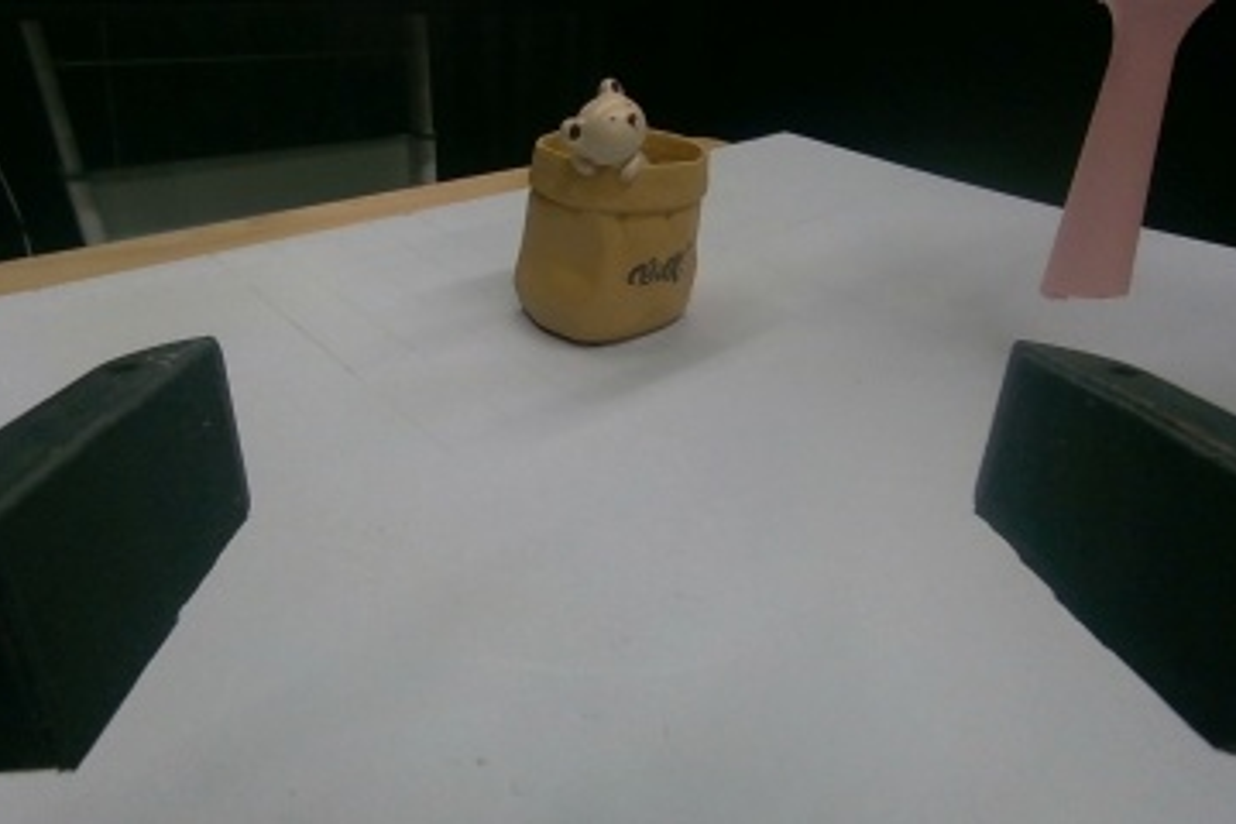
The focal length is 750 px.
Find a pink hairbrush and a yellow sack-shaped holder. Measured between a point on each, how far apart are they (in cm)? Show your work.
Pink hairbrush: pixel (1090, 259), depth: about 29.3 cm
Yellow sack-shaped holder: pixel (612, 228), depth: about 30.4 cm
Difference across the image: about 18.9 cm
Depth difference = 30.4 - 29.3 = 1.1 cm
Straight-line distance = sqrt(difference across the image^2 + depth difference^2) = sqrt(18.9^2 + 1.1^2) = 18.9 cm
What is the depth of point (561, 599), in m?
0.21
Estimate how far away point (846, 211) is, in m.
0.52
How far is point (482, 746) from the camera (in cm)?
16.8
